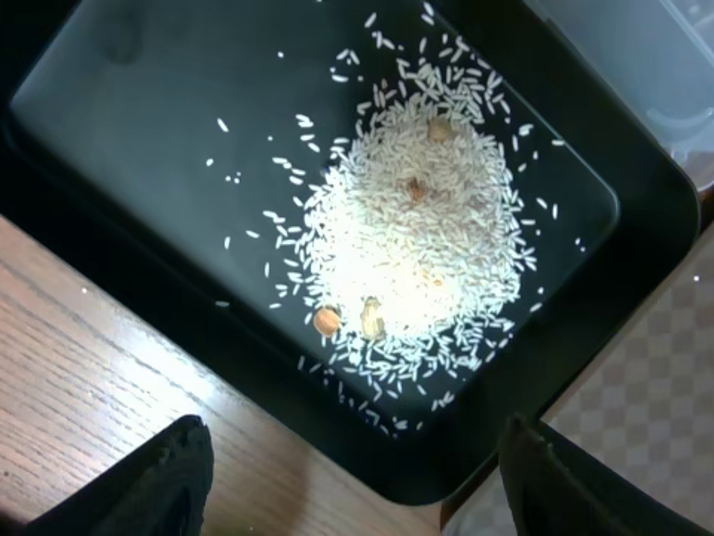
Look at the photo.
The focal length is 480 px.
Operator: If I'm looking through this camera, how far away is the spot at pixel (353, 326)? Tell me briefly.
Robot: Maybe 0.238 m.
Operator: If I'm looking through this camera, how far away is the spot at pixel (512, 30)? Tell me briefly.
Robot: Maybe 0.193 m.
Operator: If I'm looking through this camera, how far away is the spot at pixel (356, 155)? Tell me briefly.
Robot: Maybe 0.221 m.
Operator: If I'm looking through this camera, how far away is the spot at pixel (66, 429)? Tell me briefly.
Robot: Maybe 0.243 m.
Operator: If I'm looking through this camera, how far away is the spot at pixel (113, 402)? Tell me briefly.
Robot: Maybe 0.242 m.
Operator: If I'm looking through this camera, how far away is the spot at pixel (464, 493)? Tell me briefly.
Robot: Maybe 0.266 m.
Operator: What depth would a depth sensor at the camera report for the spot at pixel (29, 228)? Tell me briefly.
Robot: Looks like 0.183 m.
